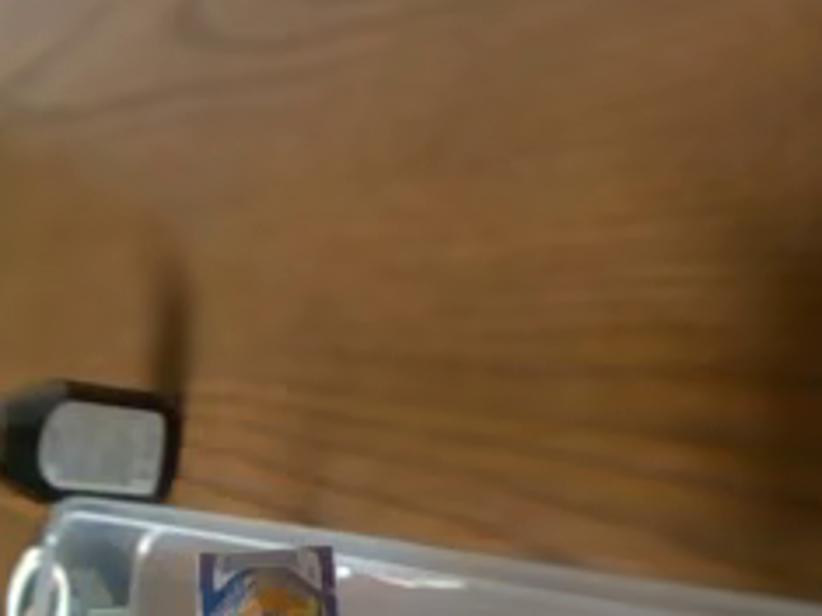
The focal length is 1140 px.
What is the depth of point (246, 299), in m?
0.471
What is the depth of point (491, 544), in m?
0.349
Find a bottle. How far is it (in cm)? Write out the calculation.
Location: (71, 439)
Opposite edges: (40, 386), (40, 498)
Apparent span = 498 - 386 = 112 px
Real span ≈ 4.5 cm
Depth = focal length * real span / apparent span = 1140 * 4.5 / 112 = 45.8 cm
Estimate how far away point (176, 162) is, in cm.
53.3
